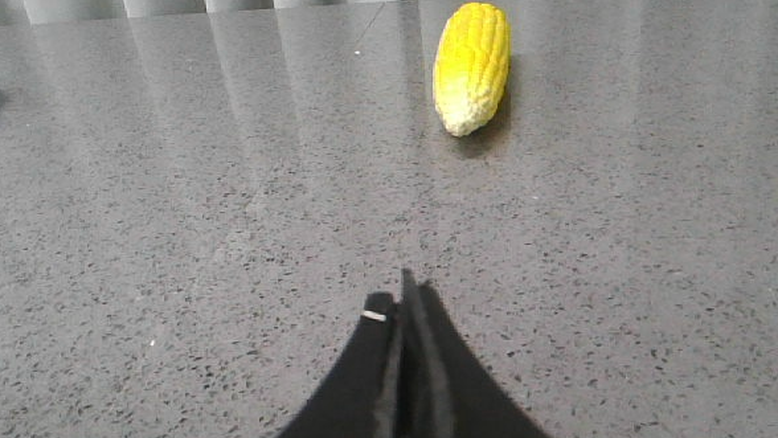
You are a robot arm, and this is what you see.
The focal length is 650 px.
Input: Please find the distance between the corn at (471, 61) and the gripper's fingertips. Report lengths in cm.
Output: approx 29.9 centimeters
